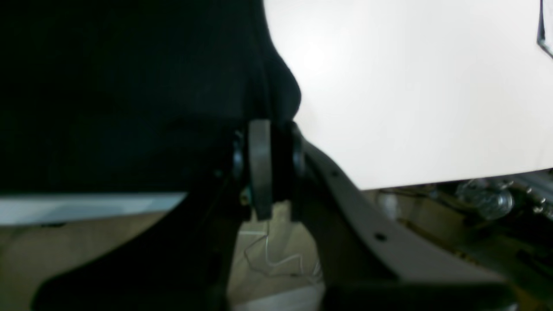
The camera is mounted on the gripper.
Query: How far is the point at [157, 128] from where the picture was taken?
Result: 4.7 inches
Query: Report the depth difference of the point at [509, 125] with respect to the point at [189, 48].
Result: 4.9 inches
Query: Roughly how far is the point at [509, 125] from the point at [239, 104] in the actual scene?
Result: 11.1 inches
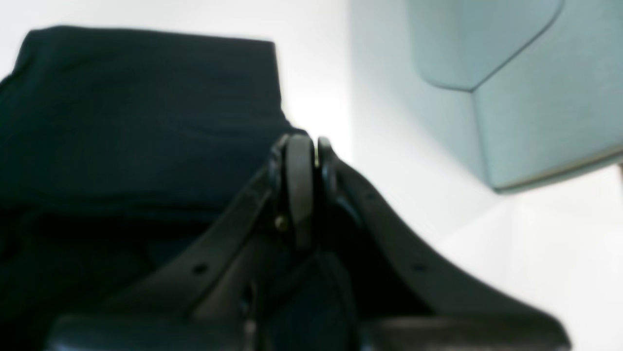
Query: How far is the point at [250, 146] from where the picture was taken?
Result: 7.6 inches
Query: Roughly how far is the point at [250, 146] from the point at [67, 151] in the actual scene?
Result: 4.5 inches
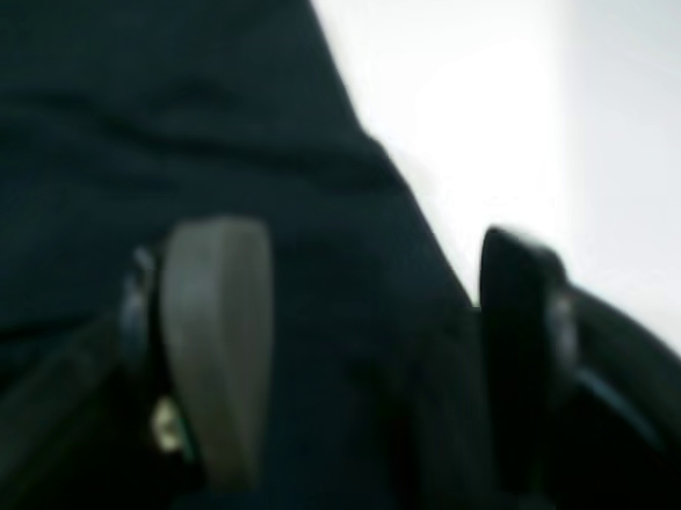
Query: How far is the point at [279, 431] from where the picture was taken?
Result: 5.4 inches
Query: Roughly how far is the point at [279, 431] from the point at [506, 28] in the actual scene?
Result: 4.7 inches
